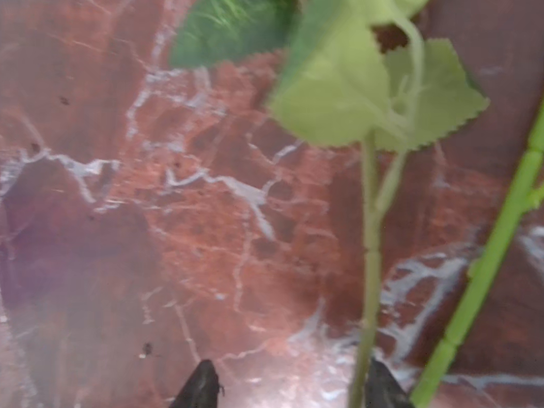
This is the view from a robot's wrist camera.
Give the end-effector-frame move to the thin leafy stem at <370, 251>, all three parts.
[A] right by 0.026m / up by 0.017m / forward by 0.029m
[B] left by 0.026m / up by 0.017m / forward by 0.029m
A
